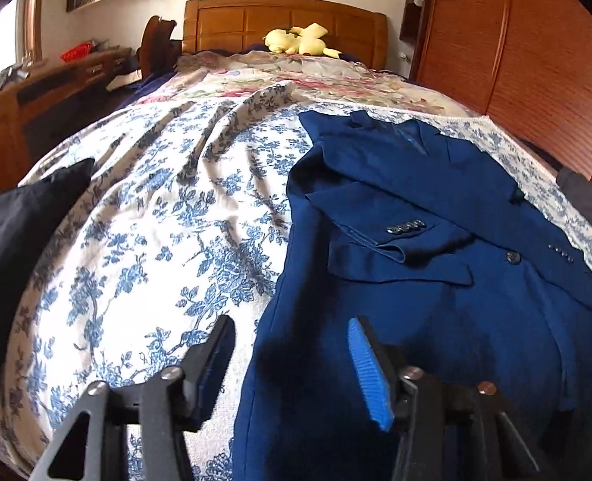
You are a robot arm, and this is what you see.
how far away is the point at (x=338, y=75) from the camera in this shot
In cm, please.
roughly 122.2 centimetres
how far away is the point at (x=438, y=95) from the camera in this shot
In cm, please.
roughly 88.9 centimetres
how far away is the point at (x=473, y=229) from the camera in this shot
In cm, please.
roughly 25.2 centimetres
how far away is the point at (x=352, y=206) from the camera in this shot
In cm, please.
roughly 26.5 centimetres
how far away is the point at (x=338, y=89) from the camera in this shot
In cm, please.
roughly 88.6 centimetres
